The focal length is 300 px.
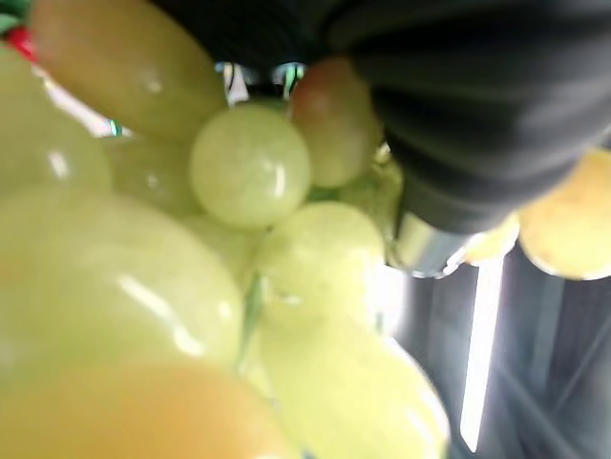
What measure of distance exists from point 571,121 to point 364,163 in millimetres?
41

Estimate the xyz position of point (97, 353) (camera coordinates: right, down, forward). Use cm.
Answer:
(-3.7, 1.8, 5.2)

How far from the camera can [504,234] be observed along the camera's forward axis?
12.4 cm

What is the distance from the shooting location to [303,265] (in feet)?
0.225

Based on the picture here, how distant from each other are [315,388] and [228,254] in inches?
1.44

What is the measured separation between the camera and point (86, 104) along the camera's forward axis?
71 millimetres

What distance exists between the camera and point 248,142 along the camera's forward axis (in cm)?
6.6

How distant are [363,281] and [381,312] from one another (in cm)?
1.1

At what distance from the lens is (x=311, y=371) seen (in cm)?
6.6

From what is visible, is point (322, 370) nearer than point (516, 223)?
Yes

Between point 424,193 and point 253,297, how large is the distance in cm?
4.7

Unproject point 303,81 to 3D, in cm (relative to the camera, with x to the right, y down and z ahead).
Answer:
(-0.2, -3.8, 6.8)

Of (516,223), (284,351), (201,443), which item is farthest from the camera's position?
(516,223)

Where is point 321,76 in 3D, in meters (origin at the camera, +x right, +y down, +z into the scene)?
(0.002, -0.037, 0.066)

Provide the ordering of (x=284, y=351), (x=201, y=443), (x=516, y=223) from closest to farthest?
1. (x=201, y=443)
2. (x=284, y=351)
3. (x=516, y=223)

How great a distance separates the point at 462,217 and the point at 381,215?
24 millimetres

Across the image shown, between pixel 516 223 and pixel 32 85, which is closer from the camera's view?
pixel 32 85

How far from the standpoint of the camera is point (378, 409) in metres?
0.062

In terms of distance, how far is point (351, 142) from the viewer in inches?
2.79

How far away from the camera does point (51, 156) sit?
0.197 ft

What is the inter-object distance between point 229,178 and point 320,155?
0.023m

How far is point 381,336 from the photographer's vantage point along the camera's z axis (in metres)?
0.072
